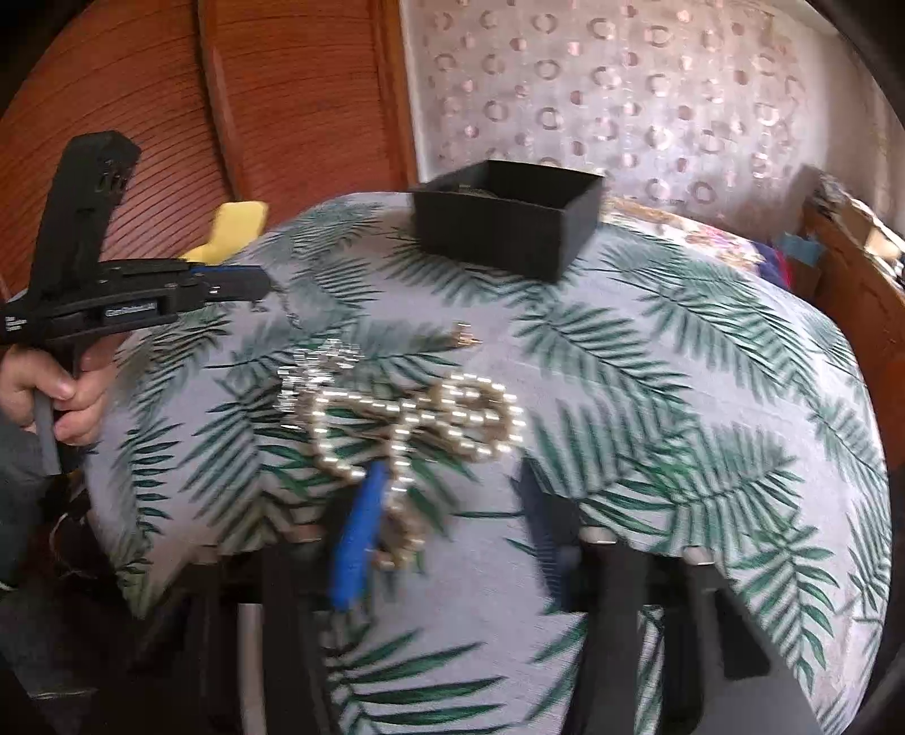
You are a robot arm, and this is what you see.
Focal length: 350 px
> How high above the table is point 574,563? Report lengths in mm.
~50 mm
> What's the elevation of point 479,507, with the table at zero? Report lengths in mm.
~0 mm
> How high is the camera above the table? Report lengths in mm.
~131 mm
